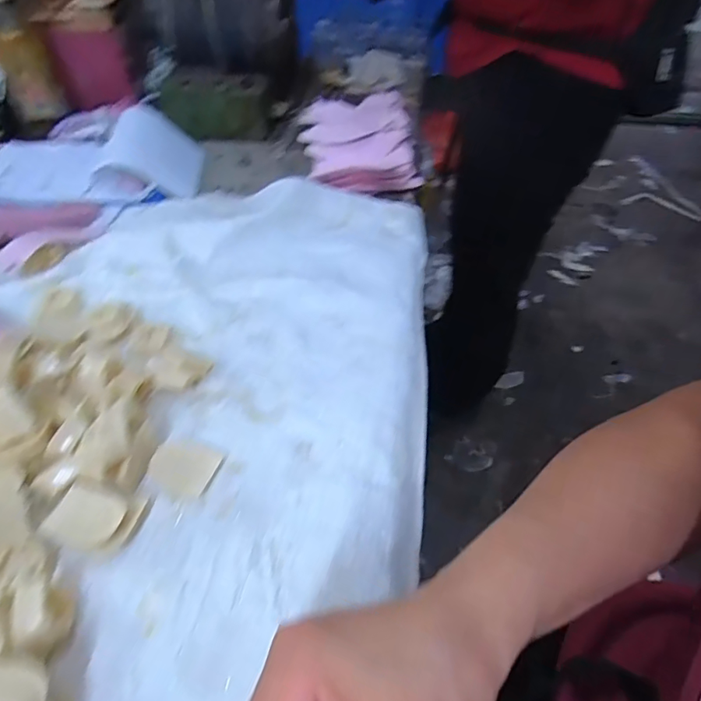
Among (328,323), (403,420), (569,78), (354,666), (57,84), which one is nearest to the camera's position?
(354,666)

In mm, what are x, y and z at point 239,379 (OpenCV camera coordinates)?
(-98, 26, 432)

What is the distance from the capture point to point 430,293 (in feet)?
4.99

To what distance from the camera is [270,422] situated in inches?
15.88

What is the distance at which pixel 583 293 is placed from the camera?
1564 mm

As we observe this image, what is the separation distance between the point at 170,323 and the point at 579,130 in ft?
2.02

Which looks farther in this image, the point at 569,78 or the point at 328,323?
the point at 569,78

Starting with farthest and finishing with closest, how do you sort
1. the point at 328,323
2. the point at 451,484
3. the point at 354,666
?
the point at 451,484, the point at 328,323, the point at 354,666

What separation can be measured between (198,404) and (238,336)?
0.08m

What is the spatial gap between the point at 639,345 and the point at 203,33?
135.9cm

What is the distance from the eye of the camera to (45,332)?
1.492ft

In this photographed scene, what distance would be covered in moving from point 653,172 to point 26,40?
7.642ft

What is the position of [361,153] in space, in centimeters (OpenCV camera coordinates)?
(1.5, -25.6, 63.5)

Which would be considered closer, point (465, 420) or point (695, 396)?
point (695, 396)

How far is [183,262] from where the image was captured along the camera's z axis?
0.51 metres

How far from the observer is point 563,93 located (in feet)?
2.05

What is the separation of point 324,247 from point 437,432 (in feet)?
2.43

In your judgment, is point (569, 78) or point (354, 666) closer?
point (354, 666)

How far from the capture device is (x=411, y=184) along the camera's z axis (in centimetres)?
61.7

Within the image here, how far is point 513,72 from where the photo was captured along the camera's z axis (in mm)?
619

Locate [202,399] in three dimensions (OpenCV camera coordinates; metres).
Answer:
(-0.126, 0.042, 0.419)

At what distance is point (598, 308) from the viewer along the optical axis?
1.52m

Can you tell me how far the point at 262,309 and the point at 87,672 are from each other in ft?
1.03
